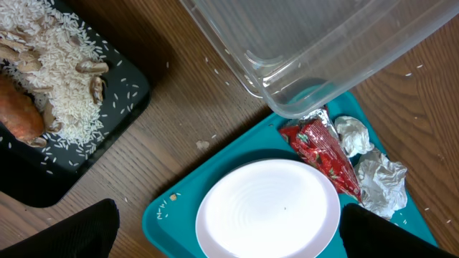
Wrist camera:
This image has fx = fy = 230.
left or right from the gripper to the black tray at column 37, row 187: left
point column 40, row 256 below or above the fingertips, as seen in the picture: below
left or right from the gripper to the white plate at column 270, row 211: right
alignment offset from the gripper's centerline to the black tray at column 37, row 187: left: 21.3 centimeters / down: 9.8 centimeters
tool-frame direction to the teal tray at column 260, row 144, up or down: down
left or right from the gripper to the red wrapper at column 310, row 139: right
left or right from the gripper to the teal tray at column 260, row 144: right
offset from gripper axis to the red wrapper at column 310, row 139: right: 8.7 centimeters / down: 4.9 centimeters
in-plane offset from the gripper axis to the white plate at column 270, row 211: right: 5.3 centimeters / down: 16.1 centimeters
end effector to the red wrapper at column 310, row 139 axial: 15.2 centimeters
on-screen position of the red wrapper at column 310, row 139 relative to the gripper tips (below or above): above
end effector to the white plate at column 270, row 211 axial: 15.9 centimeters
